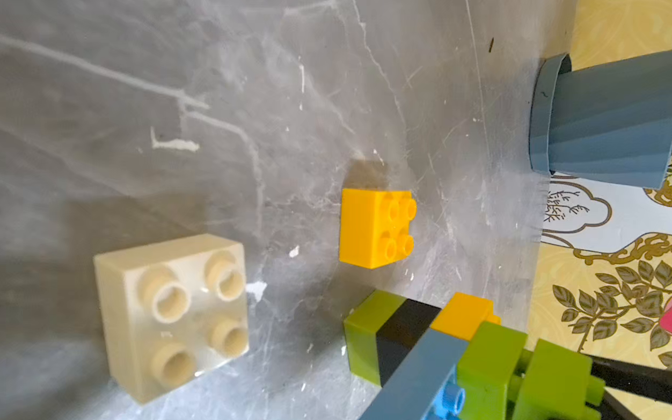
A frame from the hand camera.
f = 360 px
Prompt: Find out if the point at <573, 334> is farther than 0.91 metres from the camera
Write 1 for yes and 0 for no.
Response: 0

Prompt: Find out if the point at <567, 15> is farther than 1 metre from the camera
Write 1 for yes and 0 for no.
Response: 0

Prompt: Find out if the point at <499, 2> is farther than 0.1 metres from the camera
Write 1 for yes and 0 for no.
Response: 1

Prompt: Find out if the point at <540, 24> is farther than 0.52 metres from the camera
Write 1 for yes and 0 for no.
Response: 0

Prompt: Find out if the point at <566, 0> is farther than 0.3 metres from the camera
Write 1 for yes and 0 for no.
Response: 1

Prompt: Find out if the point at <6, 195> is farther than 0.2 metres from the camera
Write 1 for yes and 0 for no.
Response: 0

